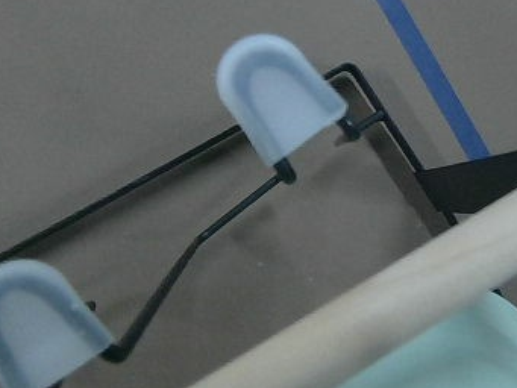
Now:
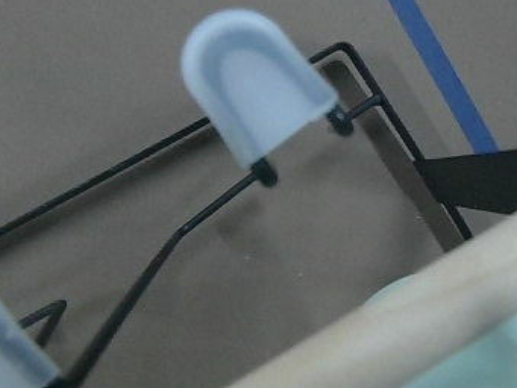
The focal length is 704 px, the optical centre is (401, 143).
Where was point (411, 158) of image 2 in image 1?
[412, 169]
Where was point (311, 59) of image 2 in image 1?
[324, 76]
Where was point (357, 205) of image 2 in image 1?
[362, 214]
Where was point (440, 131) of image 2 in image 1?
[439, 146]
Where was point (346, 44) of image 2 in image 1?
[351, 65]
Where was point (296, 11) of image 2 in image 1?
[305, 35]
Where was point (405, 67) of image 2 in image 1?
[406, 86]
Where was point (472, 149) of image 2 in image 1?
[467, 159]
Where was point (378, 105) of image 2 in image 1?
[381, 120]
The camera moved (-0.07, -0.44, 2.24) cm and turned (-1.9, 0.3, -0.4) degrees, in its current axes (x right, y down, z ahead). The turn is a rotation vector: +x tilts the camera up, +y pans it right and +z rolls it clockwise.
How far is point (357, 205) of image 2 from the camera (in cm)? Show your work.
In image 1: (362, 214)
Lens distortion: small
Corrected for the turn = (362, 214) rotated by (1.9, -0.3, 0.4) degrees = (358, 190)
Parallax in y = 190 - 205 = -15 px
Pixels from centre = 190 - 143 = 47 px
Depth = (focal length * move down - pixels from centre * move ahead) / parallax = (704 * (-0.44) - 47 * 2.24) / (-15) = (-309.76 - 105.28) / (-15) = -415.04 / (-15) = 27.7 cm
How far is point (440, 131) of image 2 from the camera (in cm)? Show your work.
In image 1: (439, 146)
Lens distortion: small
Corrected for the turn = (439, 146) rotated by (1.9, -0.3, 0.4) degrees = (435, 123)
Parallax in y = 123 - 131 = -8 px, too small to triangulate
Depth by eye ~ 29.3 cm
